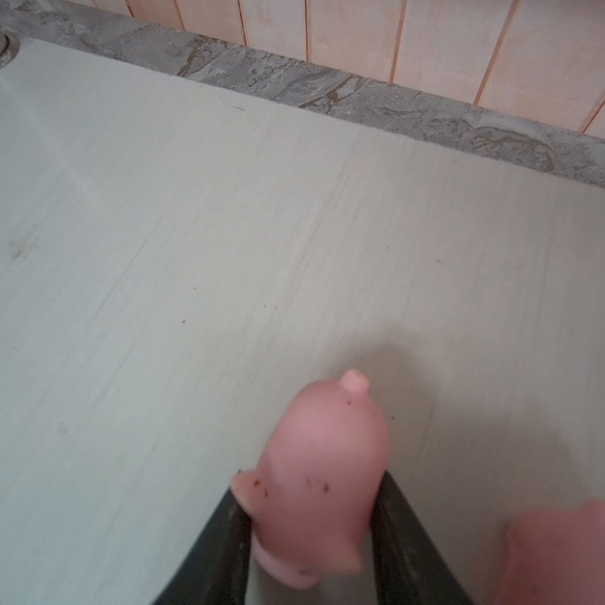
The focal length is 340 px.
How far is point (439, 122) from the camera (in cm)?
25.0
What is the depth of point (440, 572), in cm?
6.6
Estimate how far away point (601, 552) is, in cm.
7.3
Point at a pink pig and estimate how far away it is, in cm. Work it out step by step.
Position in the image: (306, 496)
Opposite edges: (244, 509), (387, 459)
Apparent span = sqrt((387 - 244)**2 + (509 - 459)**2) = 151 px
True span ~ 3.5 cm
Distance from the camera = focal length * true span / apparent span = 340 * 3.5 / 151 = 7.9 cm
